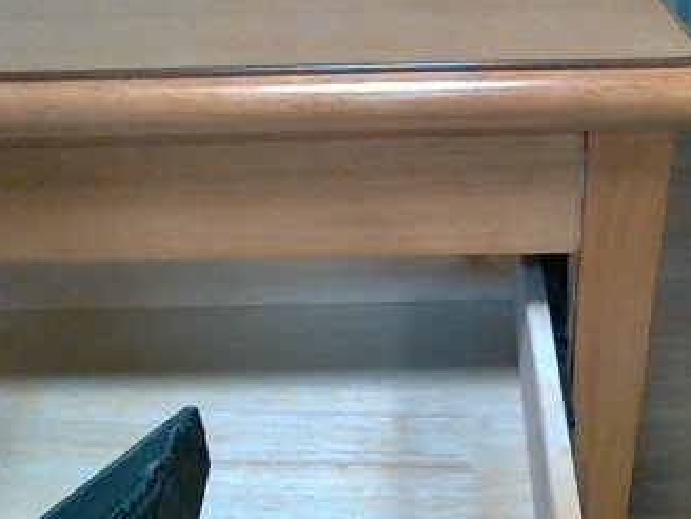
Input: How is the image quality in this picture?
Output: The image is somewhat soft and grainy, with a bright reflection along the rounded wooden edge.
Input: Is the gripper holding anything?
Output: Nothing that can be seen.
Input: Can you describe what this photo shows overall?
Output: The photo looks down at a piece of light brown wooden furniture with a rounded front edge on its top. Below it is an open drawer with a pale wooden interior, and no objects can be seen inside the visible part. A dark, pointed gripper finger reaches in from the lower left.
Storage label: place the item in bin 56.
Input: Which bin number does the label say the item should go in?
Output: The label says the item should go in bin 56.
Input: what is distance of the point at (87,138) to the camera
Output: About 35.3 cm.
